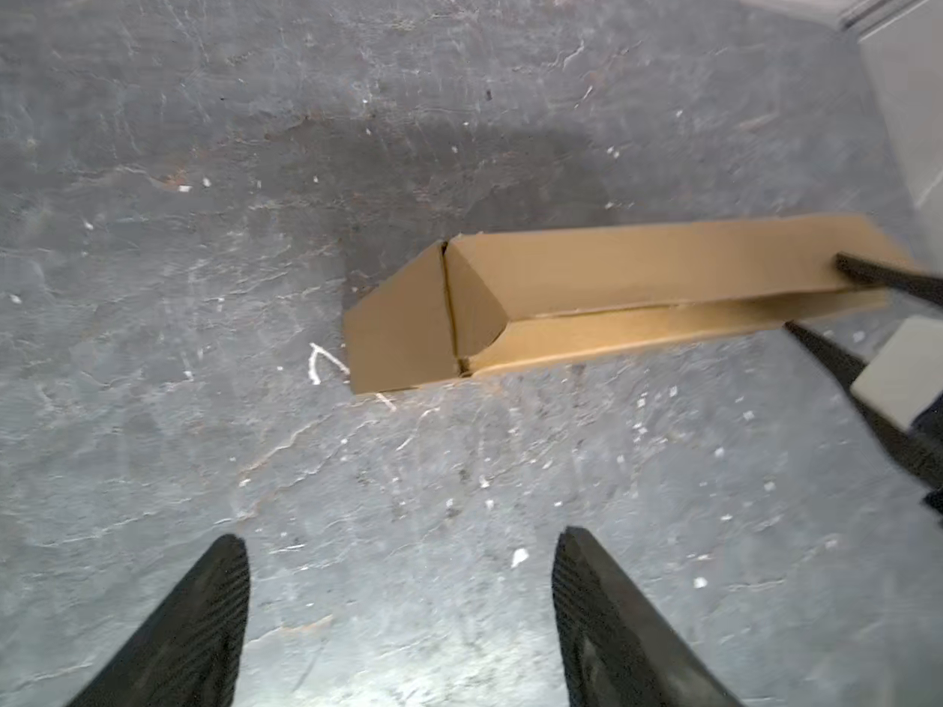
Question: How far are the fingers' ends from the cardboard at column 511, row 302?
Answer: 105 millimetres

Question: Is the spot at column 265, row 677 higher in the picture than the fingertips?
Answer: no

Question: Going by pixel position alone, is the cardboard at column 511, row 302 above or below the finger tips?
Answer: above

